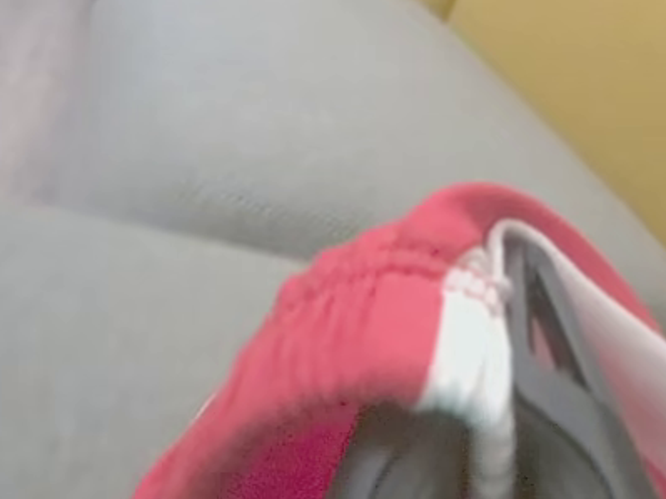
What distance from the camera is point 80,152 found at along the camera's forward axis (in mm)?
751

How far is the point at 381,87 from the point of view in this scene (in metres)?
0.82

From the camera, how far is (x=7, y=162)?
116.1 centimetres

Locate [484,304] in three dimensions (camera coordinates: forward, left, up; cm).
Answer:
(8.6, -1.6, -0.6)

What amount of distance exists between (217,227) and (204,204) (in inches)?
0.75

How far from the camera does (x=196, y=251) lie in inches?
15.78

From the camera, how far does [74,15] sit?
177.1 centimetres

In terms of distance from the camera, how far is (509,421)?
0.255 feet

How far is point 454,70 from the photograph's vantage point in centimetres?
105.0

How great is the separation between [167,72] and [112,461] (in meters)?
0.50

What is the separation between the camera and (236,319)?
1.165ft

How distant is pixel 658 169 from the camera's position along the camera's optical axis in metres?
0.94

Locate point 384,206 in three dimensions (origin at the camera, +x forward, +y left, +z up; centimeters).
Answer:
(62.1, -4.0, 3.3)

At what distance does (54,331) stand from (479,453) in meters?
0.25

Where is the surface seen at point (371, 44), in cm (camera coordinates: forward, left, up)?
(95.1, -4.5, 24.0)
